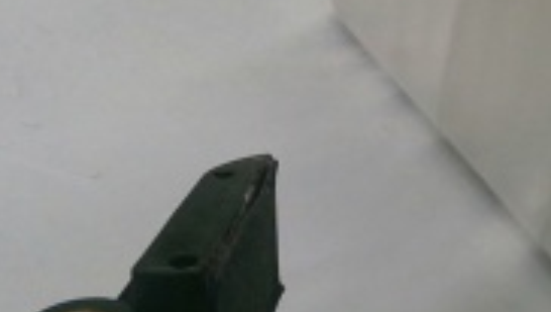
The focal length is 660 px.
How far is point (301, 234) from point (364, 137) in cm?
4.3

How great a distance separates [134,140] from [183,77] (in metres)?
0.03

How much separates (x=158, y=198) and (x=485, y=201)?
0.324 feet

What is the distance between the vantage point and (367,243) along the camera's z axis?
188mm

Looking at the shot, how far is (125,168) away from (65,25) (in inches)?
3.09

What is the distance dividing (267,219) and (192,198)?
0.040 feet

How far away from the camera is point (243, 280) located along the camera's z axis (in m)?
0.08

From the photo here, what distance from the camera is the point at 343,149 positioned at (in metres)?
0.21

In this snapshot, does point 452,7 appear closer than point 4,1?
Yes

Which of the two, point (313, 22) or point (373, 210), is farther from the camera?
point (313, 22)

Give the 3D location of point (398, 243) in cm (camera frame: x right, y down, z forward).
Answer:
(3.6, 2.6, 18.7)

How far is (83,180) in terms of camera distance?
0.21 m

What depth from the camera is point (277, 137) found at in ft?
0.71

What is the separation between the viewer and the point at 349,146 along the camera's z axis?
0.21 metres

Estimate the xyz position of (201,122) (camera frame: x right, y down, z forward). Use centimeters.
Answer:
(-2.4, -1.1, 22.3)

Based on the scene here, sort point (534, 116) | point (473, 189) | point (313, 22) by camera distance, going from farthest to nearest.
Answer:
point (313, 22) → point (473, 189) → point (534, 116)

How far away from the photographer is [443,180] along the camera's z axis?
7.92 inches

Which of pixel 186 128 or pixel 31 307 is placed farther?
pixel 186 128

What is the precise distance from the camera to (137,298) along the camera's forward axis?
74 millimetres

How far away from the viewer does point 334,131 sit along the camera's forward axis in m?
0.22

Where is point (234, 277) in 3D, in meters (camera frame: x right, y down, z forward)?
(-0.005, 0.014, 0.080)

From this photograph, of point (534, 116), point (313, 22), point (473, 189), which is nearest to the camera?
point (534, 116)

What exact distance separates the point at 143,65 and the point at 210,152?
0.05 metres
